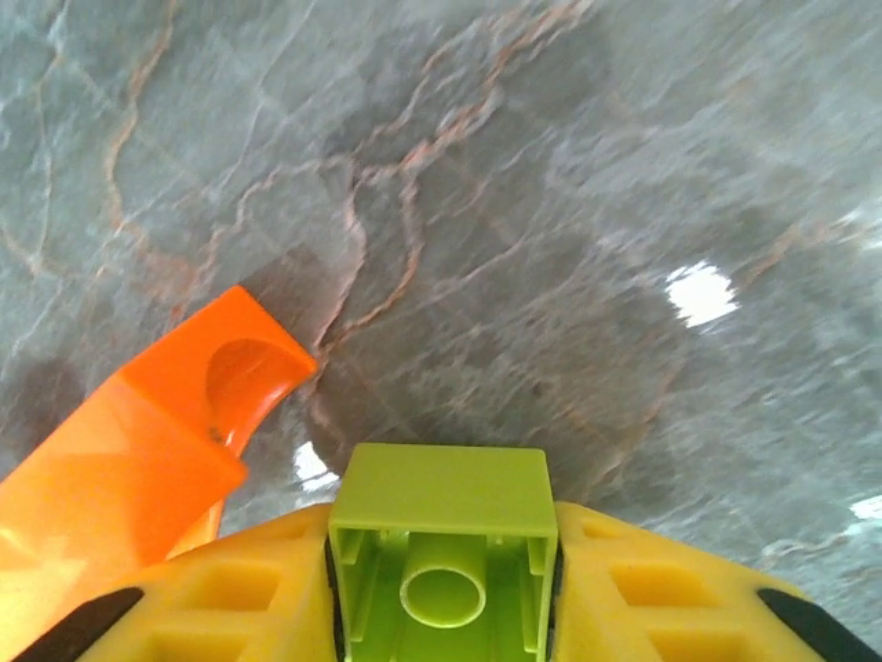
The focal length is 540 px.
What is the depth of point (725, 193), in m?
0.08
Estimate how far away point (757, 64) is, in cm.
7.0
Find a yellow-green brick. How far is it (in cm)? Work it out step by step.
Pixel: (441, 531)
Edges: (332, 552), (556, 552)
Span in the image = 556 - 332 = 224 px
Real span: about 3.2 cm
Distance from the camera = focal length * real span / span in the image = 540 * 3.2 / 224 = 7.7 cm
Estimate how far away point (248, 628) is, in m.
0.06
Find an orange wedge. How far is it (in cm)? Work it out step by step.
Pixel: (132, 464)
Edges: (68, 418), (184, 537)
Span in the image = sqrt((184 - 68)^2 + (537 - 418)^2) = 166 px
Real span: about 2.1 cm
Distance from the camera = focal length * real span / span in the image = 540 * 2.1 / 166 = 6.8 cm
